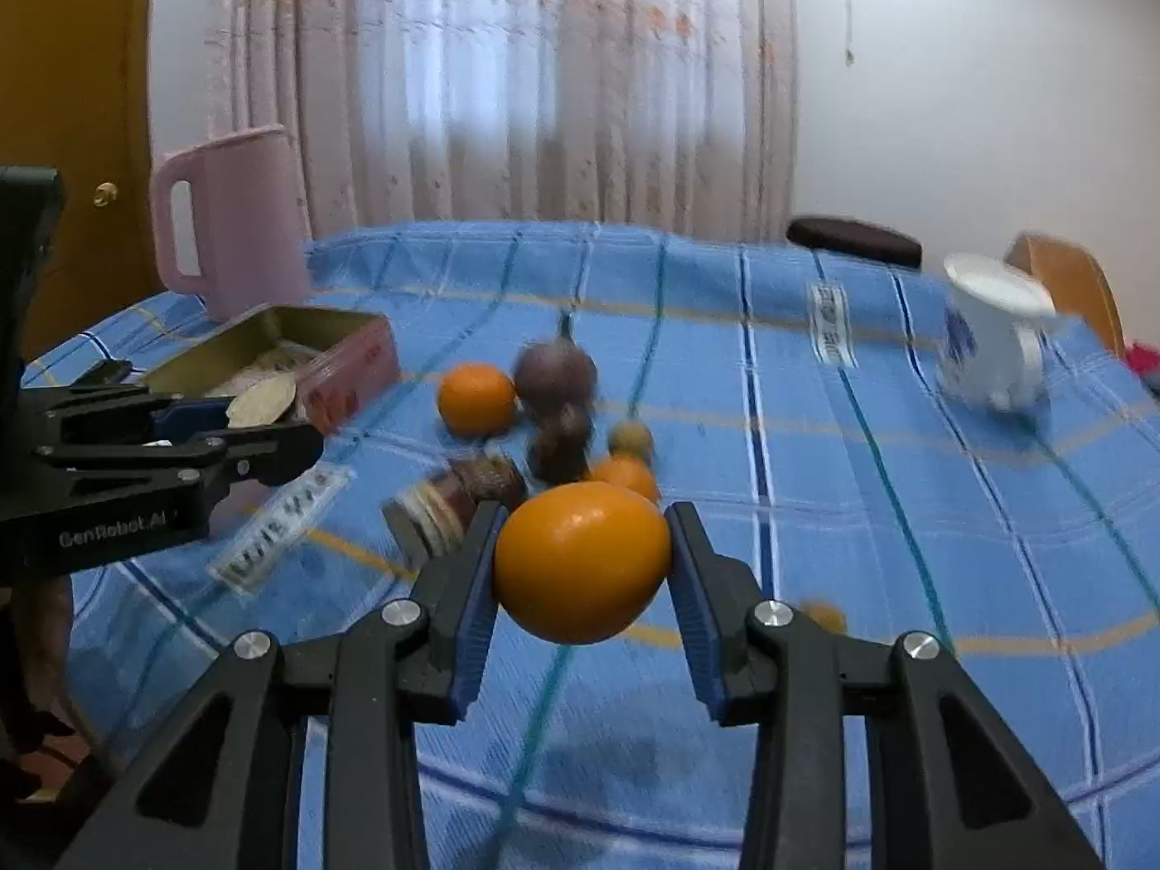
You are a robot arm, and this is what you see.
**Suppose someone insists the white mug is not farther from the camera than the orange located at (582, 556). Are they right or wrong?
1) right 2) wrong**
2)

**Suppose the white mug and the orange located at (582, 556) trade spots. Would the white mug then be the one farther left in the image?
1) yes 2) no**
1)

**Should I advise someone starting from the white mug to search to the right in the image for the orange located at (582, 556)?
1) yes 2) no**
2)

